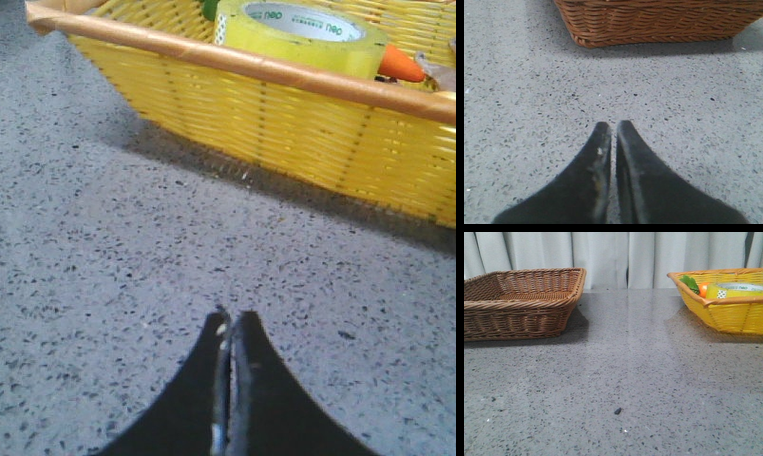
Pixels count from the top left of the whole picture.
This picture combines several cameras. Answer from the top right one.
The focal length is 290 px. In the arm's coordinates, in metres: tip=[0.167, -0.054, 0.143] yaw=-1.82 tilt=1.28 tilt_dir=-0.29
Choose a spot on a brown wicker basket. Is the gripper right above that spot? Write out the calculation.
Brown wicker basket: pixel (660, 10)
Going straight down, the gripper lands at: (599, 204)
Error right in the picture ≈ 0.037 m
Error up in the picture ≈ 0.138 m
Picture right, in the arm's axes = (cos(yaw), sin(yaw)) = (cos(-1.82), sin(-1.82)) = (-0.247, -0.969)
Picture up, in the arm's axes = (-sin(yaw), cos(yaw)) = (0.969, -0.247)
Move = error right × picture right + error up × picture up = 0.037 × (-0.247, -0.969) + 0.138 × (0.969, -0.247) = (0.125, -0.070) m
Target = tip + move = (0.167, -0.054) + (0.125, -0.070) = (0.292, -0.124) m
Distance to move = √(0.125² + (-0.070)²) = 0.143 m
Lined up (within 0.02 m)? 0.143 ≥ 0.02, so no
